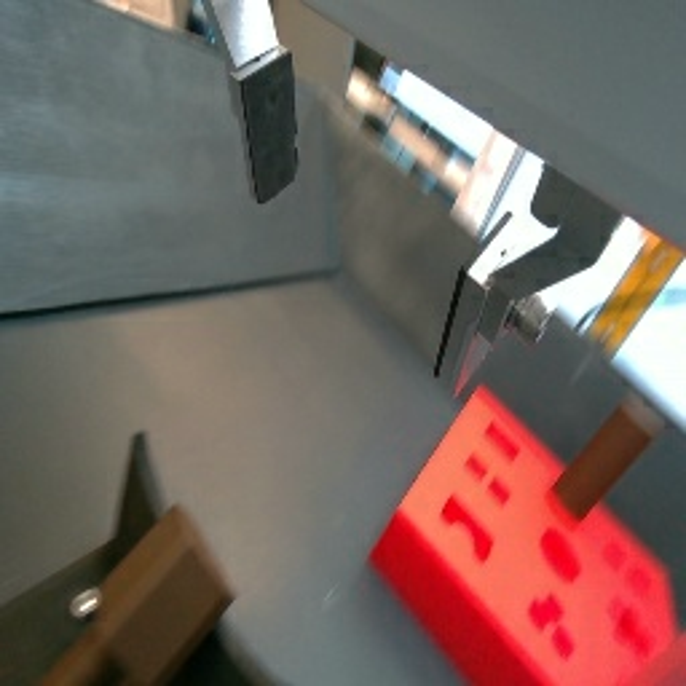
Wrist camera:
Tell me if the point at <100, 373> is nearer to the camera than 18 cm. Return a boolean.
false
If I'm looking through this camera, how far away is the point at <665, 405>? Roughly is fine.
Somewhere near 44 cm.
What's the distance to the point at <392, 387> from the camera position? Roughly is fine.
Looks like 51 cm.
